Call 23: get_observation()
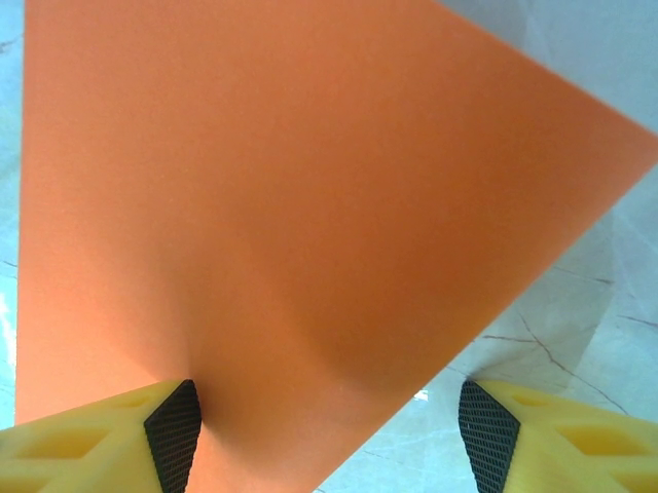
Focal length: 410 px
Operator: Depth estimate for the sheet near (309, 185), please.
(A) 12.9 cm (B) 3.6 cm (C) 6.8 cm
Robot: C
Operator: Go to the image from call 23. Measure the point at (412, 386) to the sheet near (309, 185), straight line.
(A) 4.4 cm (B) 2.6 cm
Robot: A
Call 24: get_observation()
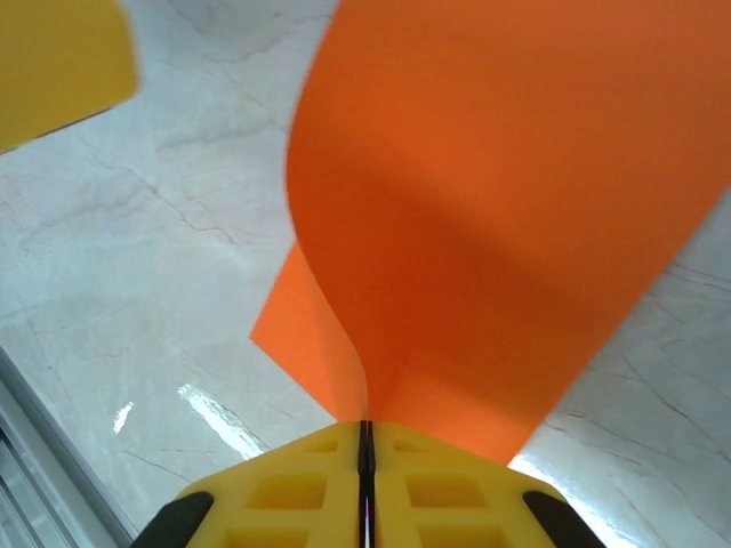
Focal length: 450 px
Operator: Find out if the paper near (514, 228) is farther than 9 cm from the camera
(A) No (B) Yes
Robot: B
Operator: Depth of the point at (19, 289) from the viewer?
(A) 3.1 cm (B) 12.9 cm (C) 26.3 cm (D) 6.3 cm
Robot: C
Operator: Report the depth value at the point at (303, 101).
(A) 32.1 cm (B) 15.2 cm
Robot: B
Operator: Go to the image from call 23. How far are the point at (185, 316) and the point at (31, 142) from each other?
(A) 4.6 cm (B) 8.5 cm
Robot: A
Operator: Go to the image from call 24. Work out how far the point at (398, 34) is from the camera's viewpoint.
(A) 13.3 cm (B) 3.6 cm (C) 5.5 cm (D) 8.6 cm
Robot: A
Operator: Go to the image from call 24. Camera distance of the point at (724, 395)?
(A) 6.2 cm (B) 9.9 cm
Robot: B
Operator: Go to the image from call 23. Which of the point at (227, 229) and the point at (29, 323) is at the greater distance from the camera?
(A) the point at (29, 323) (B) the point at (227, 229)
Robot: A
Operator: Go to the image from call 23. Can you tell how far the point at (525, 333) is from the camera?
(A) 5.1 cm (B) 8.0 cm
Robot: B
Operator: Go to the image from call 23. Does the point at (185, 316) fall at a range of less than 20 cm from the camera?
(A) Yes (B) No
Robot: A
